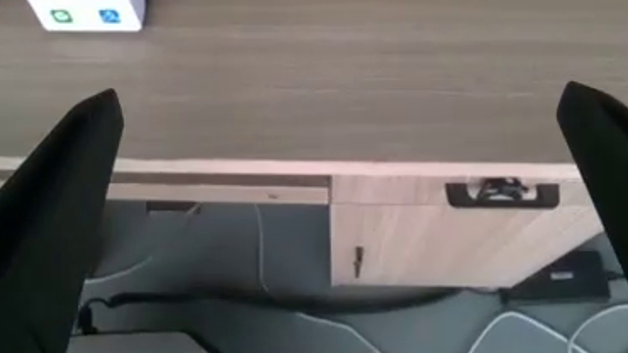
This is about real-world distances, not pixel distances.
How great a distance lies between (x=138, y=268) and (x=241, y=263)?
0.201 metres

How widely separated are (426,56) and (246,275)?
0.702m

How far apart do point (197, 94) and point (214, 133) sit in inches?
1.57

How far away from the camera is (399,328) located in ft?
3.538

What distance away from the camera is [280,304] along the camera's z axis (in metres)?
1.068

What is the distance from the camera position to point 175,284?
1.064 m

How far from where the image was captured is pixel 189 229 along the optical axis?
110.5 cm

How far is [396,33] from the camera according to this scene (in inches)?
18.91

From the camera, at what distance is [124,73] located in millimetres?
461

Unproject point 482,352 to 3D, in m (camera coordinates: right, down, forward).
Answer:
(0.314, 0.326, 1.068)

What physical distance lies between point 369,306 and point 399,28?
717mm

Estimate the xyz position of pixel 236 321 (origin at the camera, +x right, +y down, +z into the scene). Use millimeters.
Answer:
(-148, 276, 1074)

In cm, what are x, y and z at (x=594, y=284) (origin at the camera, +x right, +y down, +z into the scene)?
(54.6, 20.8, 111.0)

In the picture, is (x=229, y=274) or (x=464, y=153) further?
(x=229, y=274)

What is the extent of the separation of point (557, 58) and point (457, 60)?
8.7 centimetres

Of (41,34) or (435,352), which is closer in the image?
(41,34)

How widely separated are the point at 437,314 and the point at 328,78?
0.751m

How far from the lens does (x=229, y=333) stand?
3.498ft

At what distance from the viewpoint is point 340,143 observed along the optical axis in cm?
44.1

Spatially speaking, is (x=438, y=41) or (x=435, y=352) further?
(x=435, y=352)

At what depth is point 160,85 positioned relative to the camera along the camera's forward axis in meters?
0.457
